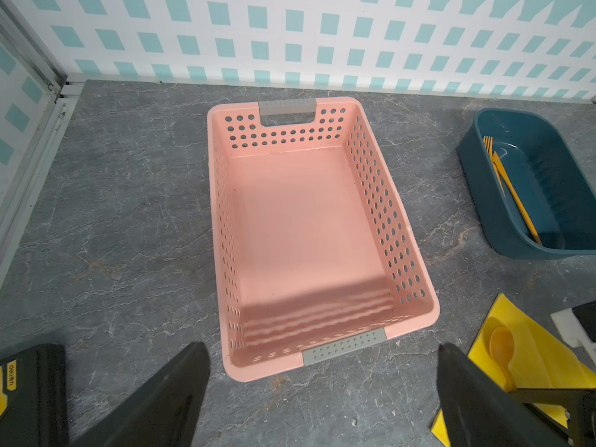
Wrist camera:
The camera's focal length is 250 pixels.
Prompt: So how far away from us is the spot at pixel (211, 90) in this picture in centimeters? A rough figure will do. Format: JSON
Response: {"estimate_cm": 46}

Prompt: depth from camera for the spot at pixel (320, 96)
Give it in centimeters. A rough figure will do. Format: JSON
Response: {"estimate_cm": 47}

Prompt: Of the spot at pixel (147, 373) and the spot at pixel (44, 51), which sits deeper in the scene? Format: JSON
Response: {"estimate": "spot at pixel (44, 51)"}

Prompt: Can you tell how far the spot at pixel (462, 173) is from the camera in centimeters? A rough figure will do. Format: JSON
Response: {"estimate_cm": 42}

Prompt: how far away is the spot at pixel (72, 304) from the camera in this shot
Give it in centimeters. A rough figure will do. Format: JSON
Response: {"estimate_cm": 31}

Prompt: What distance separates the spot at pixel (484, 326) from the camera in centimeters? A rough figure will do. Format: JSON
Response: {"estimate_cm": 31}

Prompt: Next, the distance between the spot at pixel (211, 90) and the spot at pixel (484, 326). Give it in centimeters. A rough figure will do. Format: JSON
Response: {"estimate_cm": 55}

